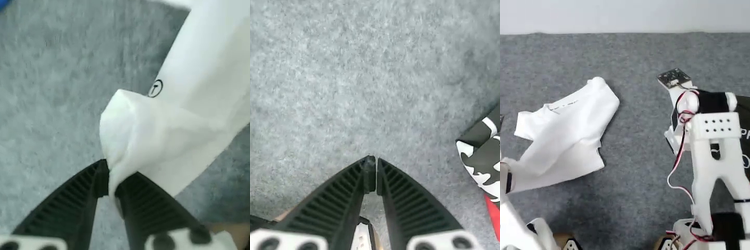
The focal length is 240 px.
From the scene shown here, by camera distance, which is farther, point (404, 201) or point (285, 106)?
point (285, 106)

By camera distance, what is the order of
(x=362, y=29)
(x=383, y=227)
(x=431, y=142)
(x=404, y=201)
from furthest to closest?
(x=383, y=227), (x=431, y=142), (x=362, y=29), (x=404, y=201)

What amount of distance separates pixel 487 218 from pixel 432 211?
0.726 feet

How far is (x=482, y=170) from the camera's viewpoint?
199 millimetres

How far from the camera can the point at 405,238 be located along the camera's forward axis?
8.0 centimetres

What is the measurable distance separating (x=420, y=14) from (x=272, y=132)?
176 millimetres

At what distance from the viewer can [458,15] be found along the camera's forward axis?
0.617ft

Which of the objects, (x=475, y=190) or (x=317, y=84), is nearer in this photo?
(x=317, y=84)

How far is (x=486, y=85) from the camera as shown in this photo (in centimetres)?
20.9

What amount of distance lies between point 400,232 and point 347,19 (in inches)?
6.69

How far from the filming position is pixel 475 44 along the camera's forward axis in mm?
196

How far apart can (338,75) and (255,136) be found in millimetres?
106

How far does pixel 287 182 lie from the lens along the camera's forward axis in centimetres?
26.0

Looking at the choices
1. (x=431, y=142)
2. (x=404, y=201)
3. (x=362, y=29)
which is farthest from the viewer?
(x=431, y=142)

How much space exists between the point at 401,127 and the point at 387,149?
0.090 ft

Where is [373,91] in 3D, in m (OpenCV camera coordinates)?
(-0.001, -0.031, 0.216)

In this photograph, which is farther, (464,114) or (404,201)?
(464,114)

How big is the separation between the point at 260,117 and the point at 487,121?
0.689 ft

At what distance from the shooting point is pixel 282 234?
7.5 cm

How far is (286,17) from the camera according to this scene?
0.197m

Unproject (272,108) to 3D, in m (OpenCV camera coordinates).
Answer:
(-0.096, -0.016, 0.228)

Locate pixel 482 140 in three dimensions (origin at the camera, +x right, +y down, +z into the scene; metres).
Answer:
(0.094, 0.013, 0.204)

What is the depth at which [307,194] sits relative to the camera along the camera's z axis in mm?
263
